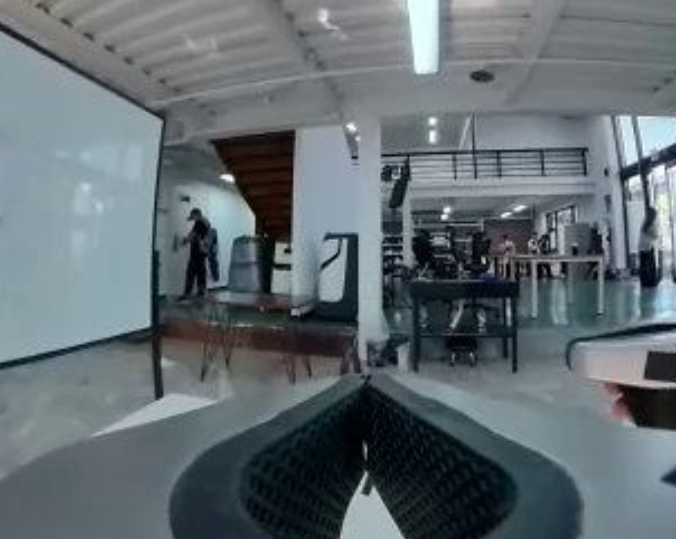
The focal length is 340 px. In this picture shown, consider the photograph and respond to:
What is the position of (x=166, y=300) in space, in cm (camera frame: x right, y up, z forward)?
(-276.9, -56.5, 524.9)

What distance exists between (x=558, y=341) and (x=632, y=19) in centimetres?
319.0

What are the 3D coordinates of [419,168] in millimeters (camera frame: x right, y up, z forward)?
(1362, 1665, 5292)

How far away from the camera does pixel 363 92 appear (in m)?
3.453

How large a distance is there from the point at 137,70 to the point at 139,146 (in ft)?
8.136

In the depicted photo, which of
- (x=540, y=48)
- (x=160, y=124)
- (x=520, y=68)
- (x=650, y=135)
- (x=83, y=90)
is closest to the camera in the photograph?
(x=83, y=90)

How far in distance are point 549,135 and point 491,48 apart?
3.070 meters

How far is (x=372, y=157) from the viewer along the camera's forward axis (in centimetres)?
356.5

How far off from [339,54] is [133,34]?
1.854 metres

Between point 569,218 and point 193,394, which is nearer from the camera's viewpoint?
point 193,394

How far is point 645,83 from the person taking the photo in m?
2.472

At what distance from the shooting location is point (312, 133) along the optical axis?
4231mm

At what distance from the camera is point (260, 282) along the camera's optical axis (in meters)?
5.088

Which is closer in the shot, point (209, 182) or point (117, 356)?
point (117, 356)

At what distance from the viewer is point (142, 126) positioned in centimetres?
119.3

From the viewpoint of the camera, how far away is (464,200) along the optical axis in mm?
5263

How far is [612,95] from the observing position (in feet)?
9.018

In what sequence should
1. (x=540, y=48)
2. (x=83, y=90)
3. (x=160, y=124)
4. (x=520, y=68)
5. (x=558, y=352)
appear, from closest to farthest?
(x=83, y=90)
(x=160, y=124)
(x=540, y=48)
(x=520, y=68)
(x=558, y=352)

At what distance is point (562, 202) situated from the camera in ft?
15.704

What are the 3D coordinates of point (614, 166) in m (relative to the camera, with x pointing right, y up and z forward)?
(4.438, 1.504, 4.205)

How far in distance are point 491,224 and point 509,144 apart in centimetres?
139.4

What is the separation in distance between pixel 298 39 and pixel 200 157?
10.974 ft

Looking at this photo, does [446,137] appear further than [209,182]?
No
